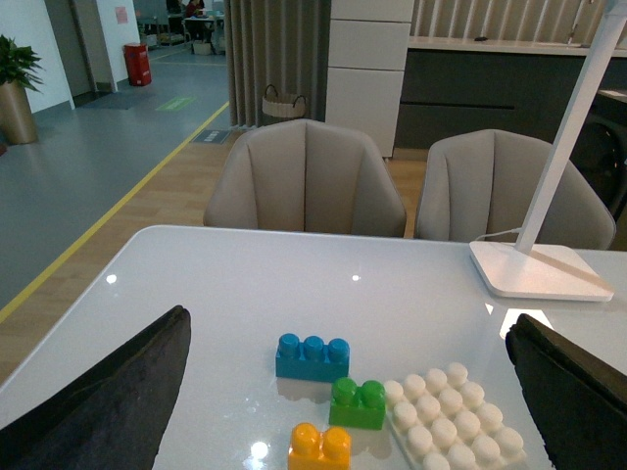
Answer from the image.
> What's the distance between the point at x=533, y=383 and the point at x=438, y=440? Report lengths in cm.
39.3 cm.
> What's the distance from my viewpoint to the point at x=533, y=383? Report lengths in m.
0.089 m.
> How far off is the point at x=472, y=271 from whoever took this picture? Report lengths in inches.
29.9 in.
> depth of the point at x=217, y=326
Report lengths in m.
0.604 m.
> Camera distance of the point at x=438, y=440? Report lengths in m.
0.425 m.
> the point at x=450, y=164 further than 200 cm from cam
No.
